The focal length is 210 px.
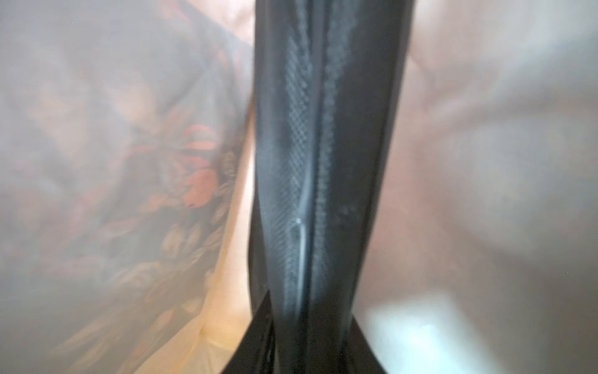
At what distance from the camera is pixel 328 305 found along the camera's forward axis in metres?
0.063

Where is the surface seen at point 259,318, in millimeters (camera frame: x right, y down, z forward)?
(-14, 45, 74)

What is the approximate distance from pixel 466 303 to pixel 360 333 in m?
0.083

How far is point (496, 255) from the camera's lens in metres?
0.104

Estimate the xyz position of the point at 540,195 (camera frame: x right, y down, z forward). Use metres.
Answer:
(0.109, 0.006, 0.094)

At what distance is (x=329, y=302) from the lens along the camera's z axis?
6.3cm

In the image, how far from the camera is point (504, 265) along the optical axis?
101mm

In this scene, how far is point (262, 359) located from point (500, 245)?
119mm

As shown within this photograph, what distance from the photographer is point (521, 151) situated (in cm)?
10.0

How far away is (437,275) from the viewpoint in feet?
0.406

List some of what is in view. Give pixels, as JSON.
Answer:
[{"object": "pouch", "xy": [324, 161]}]

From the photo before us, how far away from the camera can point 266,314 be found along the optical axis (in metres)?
0.076

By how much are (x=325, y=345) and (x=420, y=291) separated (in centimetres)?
9.4

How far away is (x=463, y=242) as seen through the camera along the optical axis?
0.115m
